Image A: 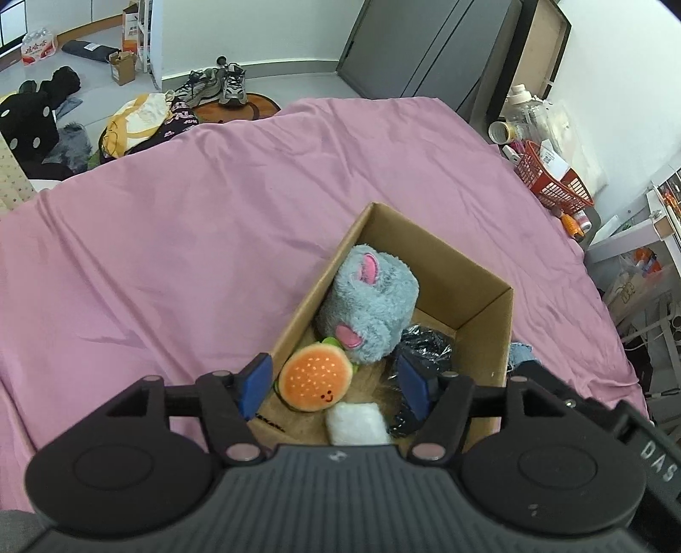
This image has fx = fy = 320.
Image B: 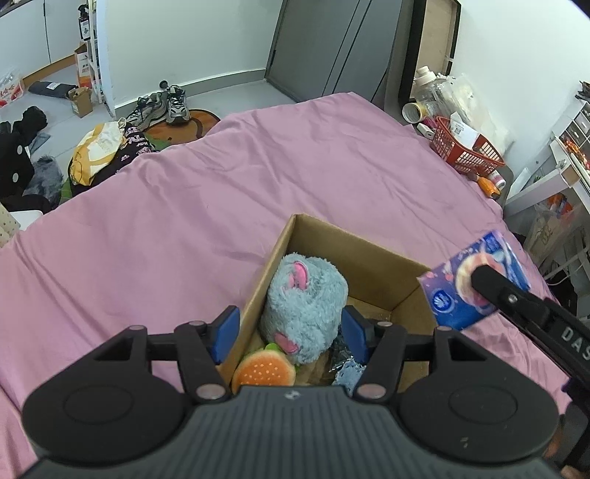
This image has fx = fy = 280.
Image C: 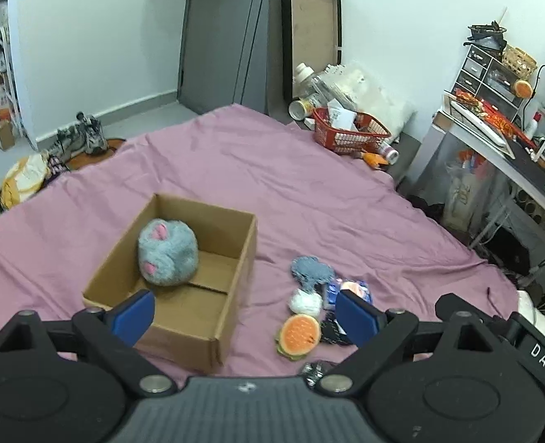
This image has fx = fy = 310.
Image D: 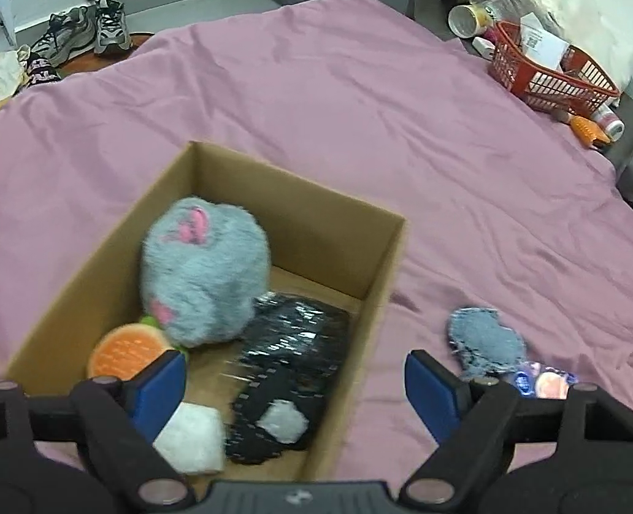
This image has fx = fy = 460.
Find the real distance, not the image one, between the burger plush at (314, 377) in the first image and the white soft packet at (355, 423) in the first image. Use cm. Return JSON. {"estimate_cm": 4.6}
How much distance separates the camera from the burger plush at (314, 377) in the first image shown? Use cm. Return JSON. {"estimate_cm": 22.3}
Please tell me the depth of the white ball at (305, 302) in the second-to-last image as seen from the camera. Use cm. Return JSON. {"estimate_cm": 39.1}
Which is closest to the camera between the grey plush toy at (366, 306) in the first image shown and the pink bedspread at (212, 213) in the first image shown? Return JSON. {"estimate": "grey plush toy"}
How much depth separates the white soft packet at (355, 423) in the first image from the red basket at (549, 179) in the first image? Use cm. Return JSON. {"estimate_cm": 28.5}
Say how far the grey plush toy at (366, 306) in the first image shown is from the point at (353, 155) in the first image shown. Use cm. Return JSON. {"estimate_cm": 25.6}
